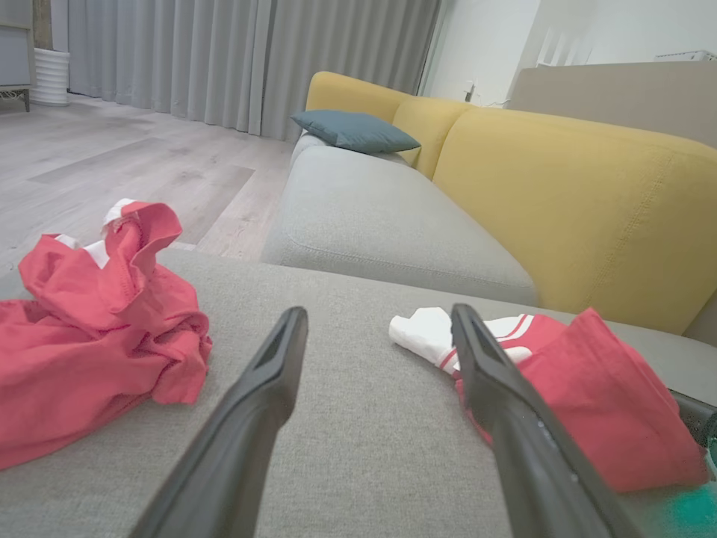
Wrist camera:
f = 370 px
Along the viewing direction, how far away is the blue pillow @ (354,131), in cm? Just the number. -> 165.5
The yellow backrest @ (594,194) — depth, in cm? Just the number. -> 69.8
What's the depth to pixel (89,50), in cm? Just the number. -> 315.5
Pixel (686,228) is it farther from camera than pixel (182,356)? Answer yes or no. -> yes
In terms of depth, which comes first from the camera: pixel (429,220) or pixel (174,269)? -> pixel (174,269)
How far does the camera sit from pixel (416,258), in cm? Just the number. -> 68.0
